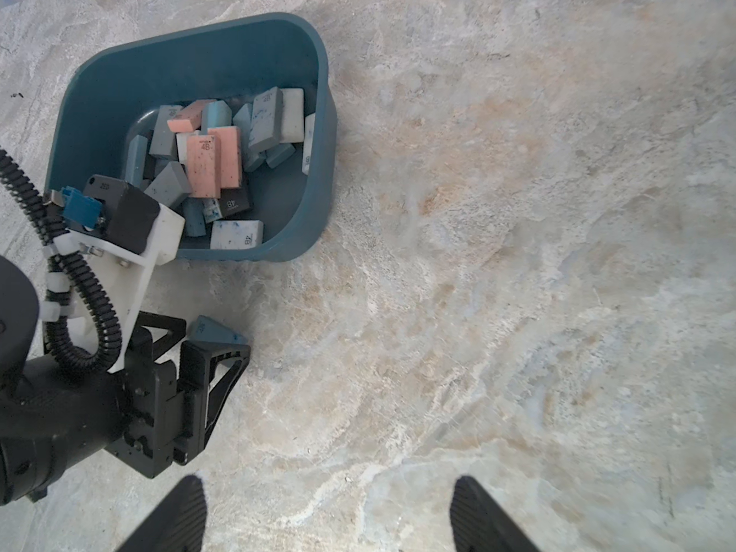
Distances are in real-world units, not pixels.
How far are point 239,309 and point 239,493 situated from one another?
0.436ft

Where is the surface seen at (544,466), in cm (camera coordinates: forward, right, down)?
(23.4, 10.5, 10.8)

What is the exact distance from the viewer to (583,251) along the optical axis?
9.86 inches

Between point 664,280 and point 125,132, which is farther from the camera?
point 125,132

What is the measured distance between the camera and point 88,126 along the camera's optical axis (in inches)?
12.31

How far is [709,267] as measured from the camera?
23.5cm

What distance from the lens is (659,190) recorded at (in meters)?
0.25

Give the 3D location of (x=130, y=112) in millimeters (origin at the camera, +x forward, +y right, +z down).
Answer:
(338, -229, -146)

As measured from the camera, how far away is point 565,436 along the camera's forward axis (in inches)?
9.23

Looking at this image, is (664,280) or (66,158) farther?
(66,158)

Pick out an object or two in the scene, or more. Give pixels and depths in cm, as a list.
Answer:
- marbled tabletop (570, 298): 24.7 cm

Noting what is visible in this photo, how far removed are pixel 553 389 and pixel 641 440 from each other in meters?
0.05

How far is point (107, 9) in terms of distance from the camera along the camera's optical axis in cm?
39.8

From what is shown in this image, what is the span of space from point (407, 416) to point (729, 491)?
6.72 inches

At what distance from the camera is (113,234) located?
0.18 m

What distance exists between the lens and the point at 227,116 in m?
0.31

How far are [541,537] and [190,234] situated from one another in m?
0.32

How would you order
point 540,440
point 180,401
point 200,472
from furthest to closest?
point 200,472, point 540,440, point 180,401
